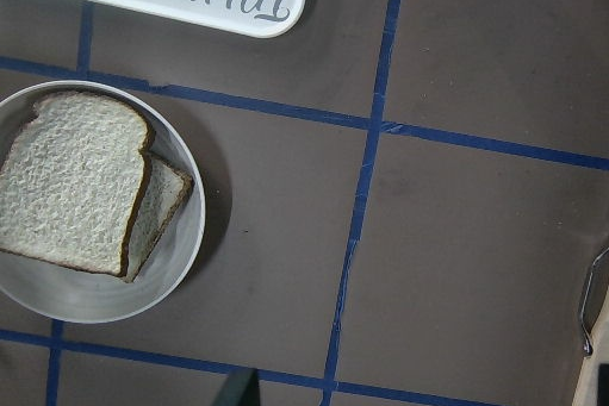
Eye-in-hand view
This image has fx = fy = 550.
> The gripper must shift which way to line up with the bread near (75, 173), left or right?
Left
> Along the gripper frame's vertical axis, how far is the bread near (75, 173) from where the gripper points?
Up: 31 mm
